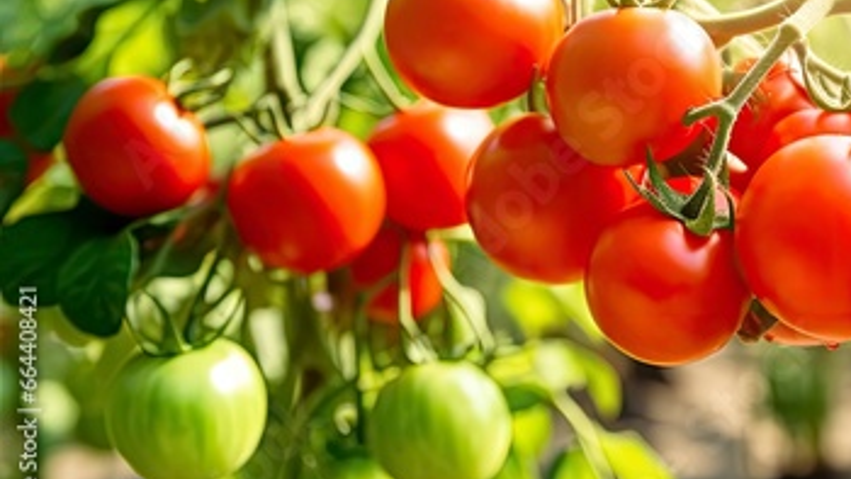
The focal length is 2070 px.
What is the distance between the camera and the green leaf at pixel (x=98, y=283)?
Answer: 614 mm.
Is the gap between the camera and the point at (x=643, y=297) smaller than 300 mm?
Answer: No.
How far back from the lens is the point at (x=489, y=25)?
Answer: 536 mm.
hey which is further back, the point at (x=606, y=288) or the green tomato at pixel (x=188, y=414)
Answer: The green tomato at pixel (x=188, y=414).
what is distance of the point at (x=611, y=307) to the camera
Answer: 516 mm.
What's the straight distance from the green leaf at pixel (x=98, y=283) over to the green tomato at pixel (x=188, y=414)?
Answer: 48 mm.
